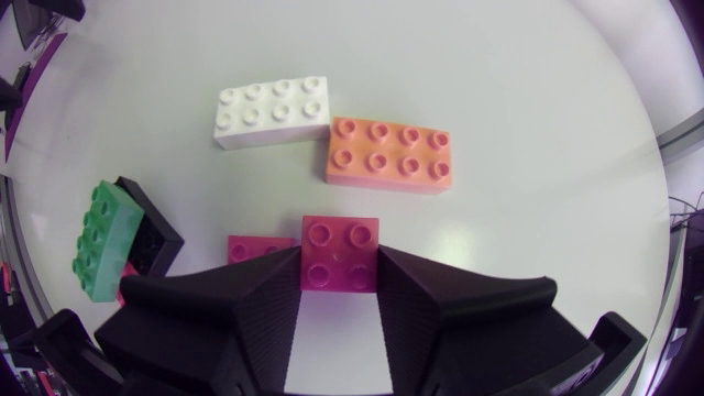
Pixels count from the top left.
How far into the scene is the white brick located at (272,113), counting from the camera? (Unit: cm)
It's about 12.3 centimetres away.

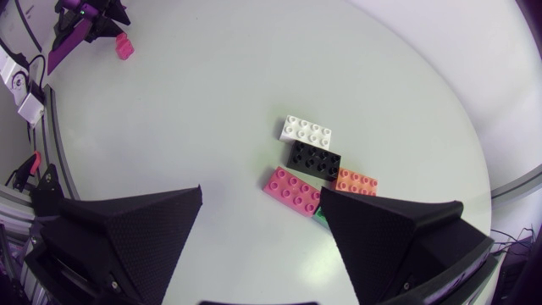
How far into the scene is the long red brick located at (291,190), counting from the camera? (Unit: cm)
It's about 20.8 centimetres away.

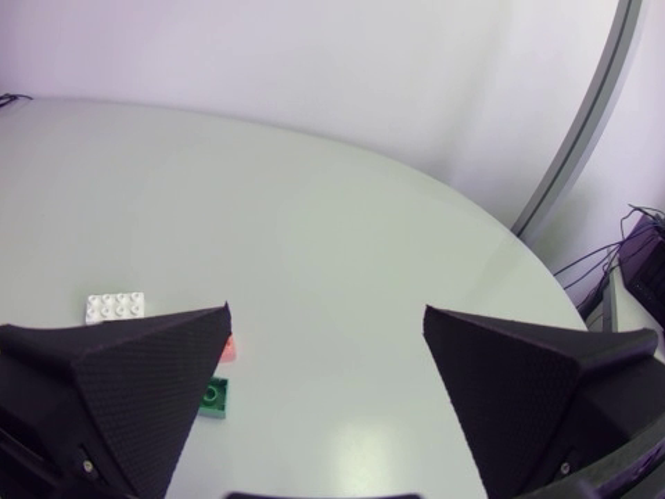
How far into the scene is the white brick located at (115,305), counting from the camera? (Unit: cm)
It's about 25.4 centimetres away.

